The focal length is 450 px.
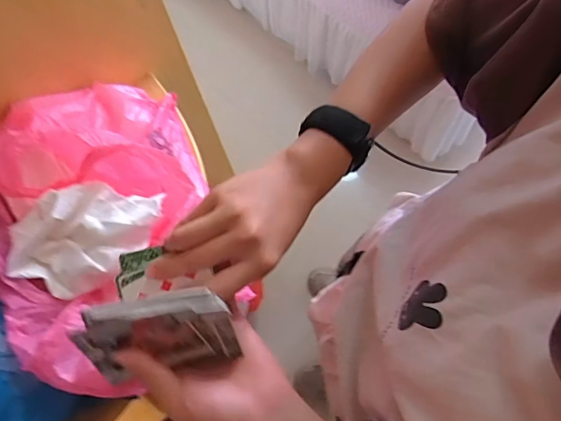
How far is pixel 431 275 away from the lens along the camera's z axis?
1.036ft

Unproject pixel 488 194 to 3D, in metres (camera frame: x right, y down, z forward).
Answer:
(0.129, -0.010, 0.280)

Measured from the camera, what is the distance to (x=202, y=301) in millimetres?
282

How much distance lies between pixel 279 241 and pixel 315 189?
5.6 centimetres

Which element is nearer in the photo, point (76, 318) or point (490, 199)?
point (490, 199)

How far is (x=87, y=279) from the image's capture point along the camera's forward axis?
1.871 ft

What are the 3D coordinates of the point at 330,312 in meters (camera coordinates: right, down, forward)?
(0.058, 0.120, 0.530)

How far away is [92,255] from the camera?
56.2 centimetres

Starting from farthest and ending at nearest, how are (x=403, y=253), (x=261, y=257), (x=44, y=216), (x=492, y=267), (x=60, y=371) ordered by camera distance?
(x=44, y=216), (x=60, y=371), (x=403, y=253), (x=261, y=257), (x=492, y=267)

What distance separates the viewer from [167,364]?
0.31 metres

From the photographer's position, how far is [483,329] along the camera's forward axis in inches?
10.00

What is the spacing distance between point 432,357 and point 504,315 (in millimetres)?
52

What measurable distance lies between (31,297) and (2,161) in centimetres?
17.3

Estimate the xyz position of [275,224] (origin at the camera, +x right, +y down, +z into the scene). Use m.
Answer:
(-0.003, 0.010, 0.329)

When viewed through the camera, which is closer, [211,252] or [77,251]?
[211,252]

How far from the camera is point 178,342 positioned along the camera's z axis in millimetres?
306

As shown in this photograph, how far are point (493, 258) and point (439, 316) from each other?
5.1 cm

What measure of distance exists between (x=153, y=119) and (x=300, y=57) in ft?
2.95

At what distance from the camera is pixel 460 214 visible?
0.983ft

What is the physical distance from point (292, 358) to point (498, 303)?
1242mm

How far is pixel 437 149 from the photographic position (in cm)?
139.5

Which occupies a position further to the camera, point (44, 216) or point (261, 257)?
point (44, 216)

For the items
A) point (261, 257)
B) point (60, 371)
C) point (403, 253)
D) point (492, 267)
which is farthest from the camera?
point (60, 371)
